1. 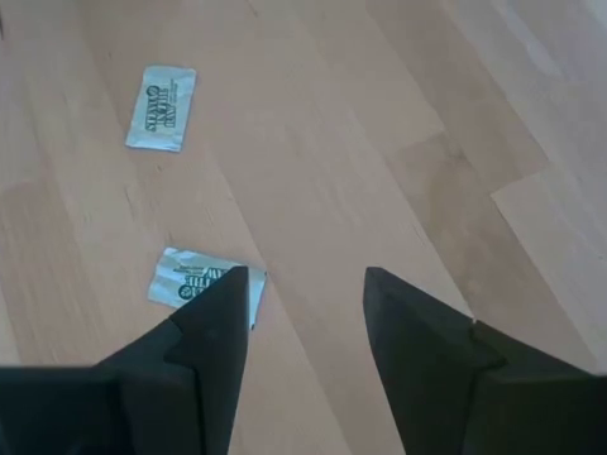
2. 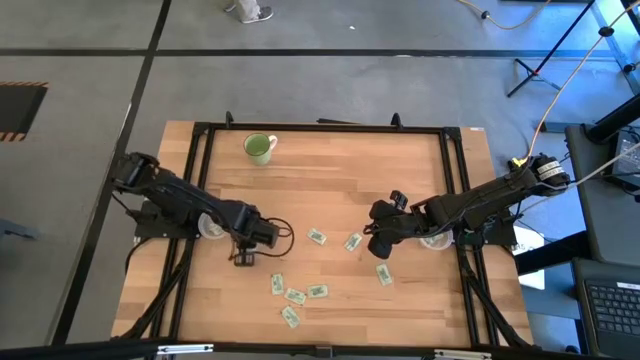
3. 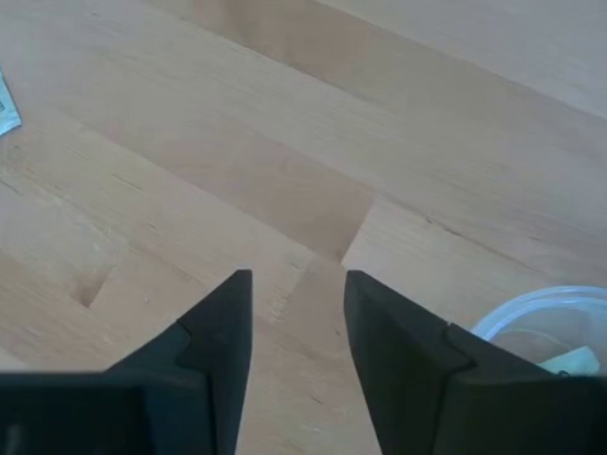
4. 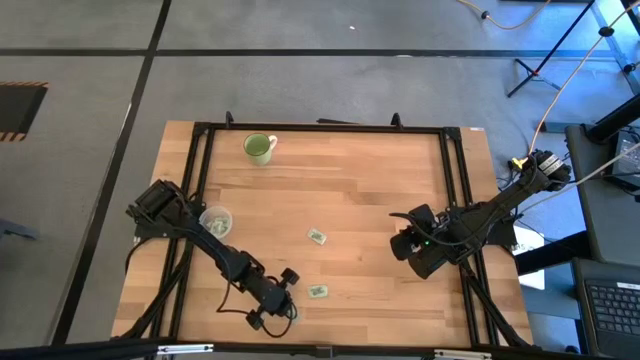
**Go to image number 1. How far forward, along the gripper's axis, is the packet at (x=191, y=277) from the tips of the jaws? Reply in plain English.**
It's 4.4 inches.

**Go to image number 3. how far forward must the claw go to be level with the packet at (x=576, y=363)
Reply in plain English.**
2.6 inches ahead.

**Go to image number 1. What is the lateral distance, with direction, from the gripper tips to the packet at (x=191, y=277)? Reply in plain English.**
It's 2.0 inches left.

